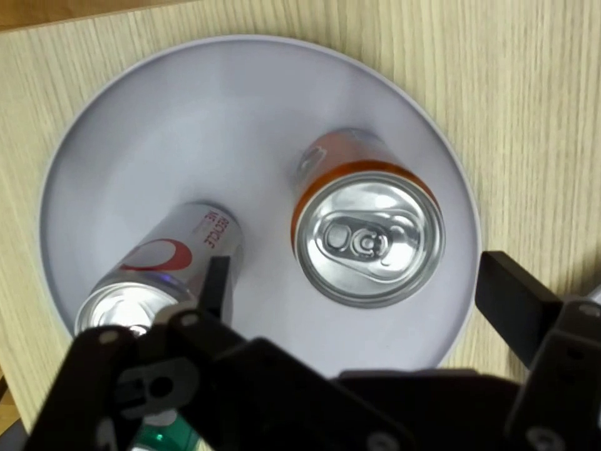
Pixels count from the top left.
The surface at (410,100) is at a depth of 0.242 meters.
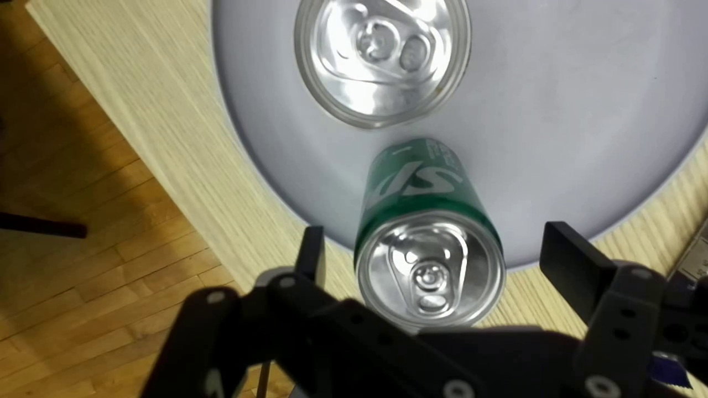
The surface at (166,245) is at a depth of 1.123 meters.
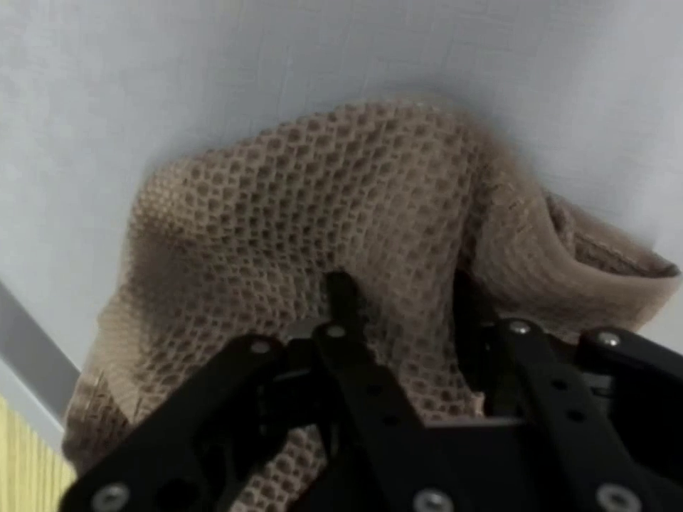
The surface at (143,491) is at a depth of 0.078 meters.
